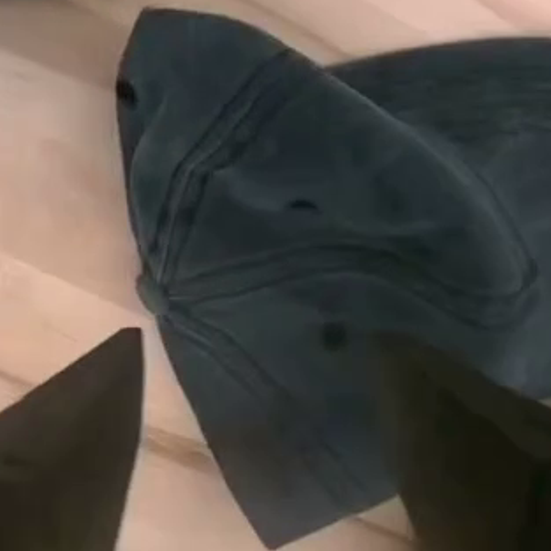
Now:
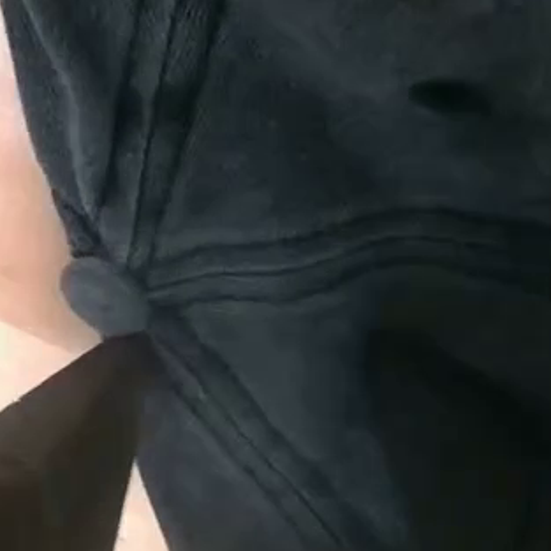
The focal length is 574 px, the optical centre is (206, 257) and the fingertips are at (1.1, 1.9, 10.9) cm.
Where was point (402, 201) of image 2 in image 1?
[293, 245]
